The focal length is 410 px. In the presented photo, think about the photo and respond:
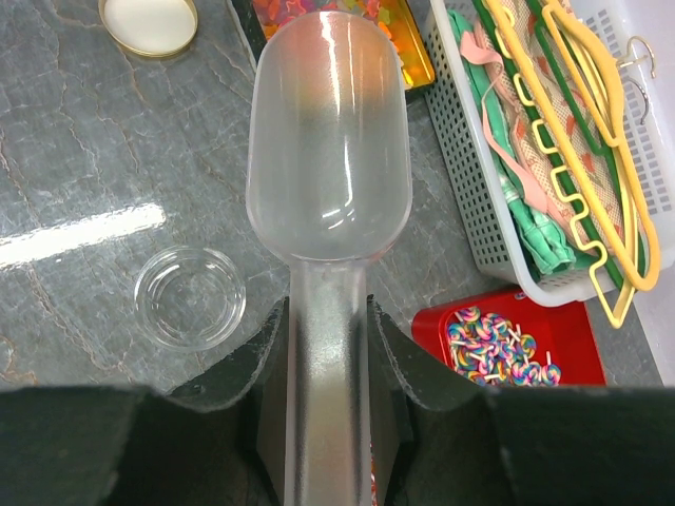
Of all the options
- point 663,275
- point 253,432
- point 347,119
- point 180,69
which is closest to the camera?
point 253,432

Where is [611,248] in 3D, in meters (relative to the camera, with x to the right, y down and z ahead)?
(0.258, -0.005, 0.383)

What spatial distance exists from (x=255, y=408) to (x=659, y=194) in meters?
0.56

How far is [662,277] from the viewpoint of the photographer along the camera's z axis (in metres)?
0.52

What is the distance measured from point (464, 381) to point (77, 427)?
6.7 cm

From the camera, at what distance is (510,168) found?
377mm

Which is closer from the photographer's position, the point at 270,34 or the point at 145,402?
the point at 145,402

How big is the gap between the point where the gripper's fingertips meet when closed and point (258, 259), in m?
0.26

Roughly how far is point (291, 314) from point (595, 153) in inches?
16.47

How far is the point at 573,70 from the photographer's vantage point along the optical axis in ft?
1.29

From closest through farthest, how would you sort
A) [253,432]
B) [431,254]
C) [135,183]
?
[253,432], [135,183], [431,254]

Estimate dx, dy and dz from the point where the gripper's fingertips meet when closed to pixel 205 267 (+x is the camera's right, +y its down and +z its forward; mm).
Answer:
(-118, -9, 228)

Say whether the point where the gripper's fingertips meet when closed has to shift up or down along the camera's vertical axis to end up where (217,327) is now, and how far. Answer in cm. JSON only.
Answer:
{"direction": "down", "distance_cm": 4.6}

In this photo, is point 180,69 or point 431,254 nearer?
point 180,69

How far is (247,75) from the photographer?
16.48 inches

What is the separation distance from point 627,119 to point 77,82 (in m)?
0.57

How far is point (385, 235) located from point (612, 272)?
346 mm

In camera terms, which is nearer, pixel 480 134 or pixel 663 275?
pixel 480 134

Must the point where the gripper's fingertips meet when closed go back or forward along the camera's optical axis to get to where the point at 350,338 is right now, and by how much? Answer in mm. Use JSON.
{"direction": "back", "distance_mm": 18}

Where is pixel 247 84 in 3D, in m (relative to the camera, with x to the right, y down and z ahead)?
(-0.090, -0.172, 0.417)

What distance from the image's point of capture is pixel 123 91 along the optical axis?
0.38m

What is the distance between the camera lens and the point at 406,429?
0.06m

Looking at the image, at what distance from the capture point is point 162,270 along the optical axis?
0.36m

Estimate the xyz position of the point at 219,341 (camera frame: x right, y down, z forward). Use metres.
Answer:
(-0.104, 0.078, 0.369)

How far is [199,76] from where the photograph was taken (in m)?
0.40

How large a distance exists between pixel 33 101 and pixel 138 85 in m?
0.09

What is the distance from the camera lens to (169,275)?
1.196ft
